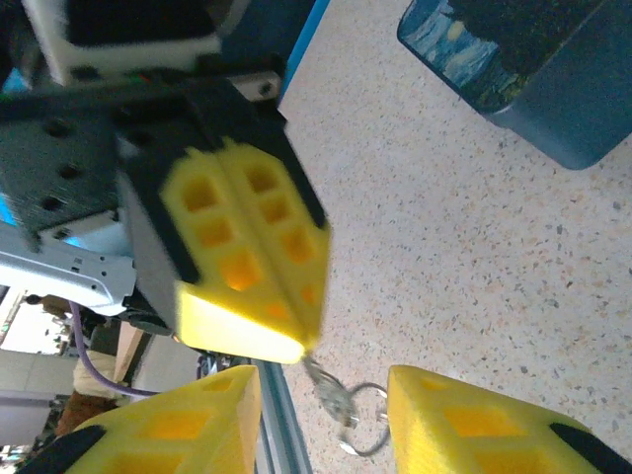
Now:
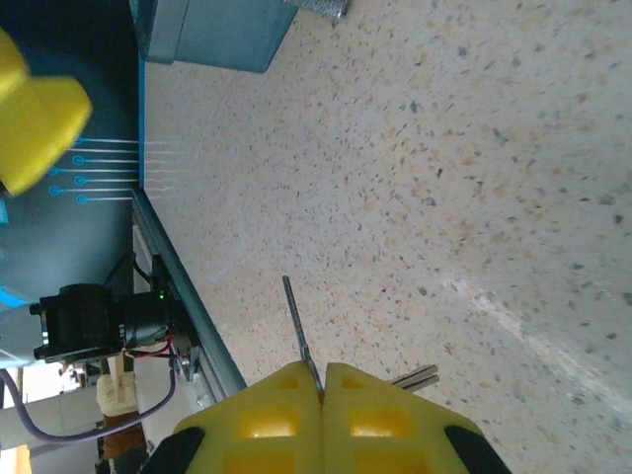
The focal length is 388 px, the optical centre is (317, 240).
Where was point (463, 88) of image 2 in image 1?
[610, 231]
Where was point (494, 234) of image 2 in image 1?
[607, 344]
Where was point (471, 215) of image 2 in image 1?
[590, 324]
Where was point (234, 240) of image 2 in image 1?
[329, 274]
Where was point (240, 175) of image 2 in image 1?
[358, 224]
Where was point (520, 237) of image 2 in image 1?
[631, 353]
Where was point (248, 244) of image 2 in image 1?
[344, 282]
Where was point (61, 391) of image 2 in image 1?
[39, 351]
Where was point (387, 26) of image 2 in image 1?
[552, 164]
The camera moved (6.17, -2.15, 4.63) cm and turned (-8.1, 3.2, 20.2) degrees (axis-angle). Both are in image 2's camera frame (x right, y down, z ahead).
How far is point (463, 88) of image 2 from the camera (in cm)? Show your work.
Match in image 1: (610, 231)
Lens distortion: small
Corrected for the turn = (610, 231) rotated by (8.1, -3.2, -20.2) degrees = (556, 81)
Disparity in x = 556 - 463 = 93 px
Pixels from centre = 556 - 317 = 239 px
Depth = (focal length * move right - pixels from centre * move ahead) / disparity = (388 * 6.17 - 239 * 4.63) / 93 = (2393.96 - 1106.57) / 93 = 1287.39 / 93 = 13.8 cm
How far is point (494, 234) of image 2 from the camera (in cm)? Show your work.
Match in image 1: (607, 344)
Lens distortion: small
Corrected for the turn = (607, 344) rotated by (8.1, -3.2, -20.2) degrees = (580, 189)
Disparity in x = 580 - 494 = 86 px
Pixels from centre = 580 - 317 = 263 px
Depth = (focal length * move right - pixels from centre * move ahead) / disparity = (388 * 6.17 - 263 * 4.63) / 86 = (2393.96 - 1217.69) / 86 = 1176.27 / 86 = 13.7 cm
